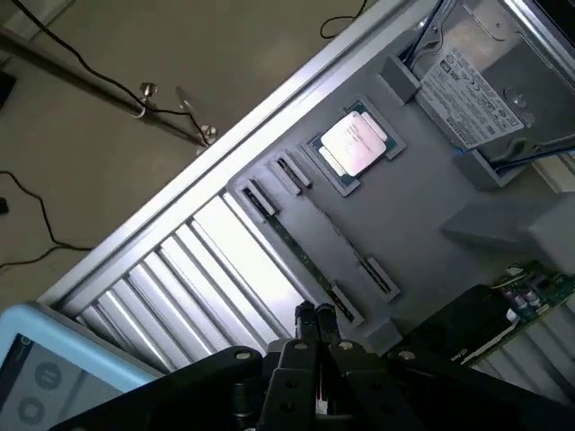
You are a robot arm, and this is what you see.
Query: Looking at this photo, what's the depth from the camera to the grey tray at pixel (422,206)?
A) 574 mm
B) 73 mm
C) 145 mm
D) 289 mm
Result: D
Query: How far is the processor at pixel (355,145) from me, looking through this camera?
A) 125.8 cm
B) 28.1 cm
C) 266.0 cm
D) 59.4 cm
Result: B
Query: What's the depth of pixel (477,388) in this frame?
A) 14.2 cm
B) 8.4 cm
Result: B
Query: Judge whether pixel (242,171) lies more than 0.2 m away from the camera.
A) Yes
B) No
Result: A
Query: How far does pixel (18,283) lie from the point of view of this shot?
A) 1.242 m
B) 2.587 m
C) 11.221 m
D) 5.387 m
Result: A
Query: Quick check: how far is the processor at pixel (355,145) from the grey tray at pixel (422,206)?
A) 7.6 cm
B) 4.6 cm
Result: A
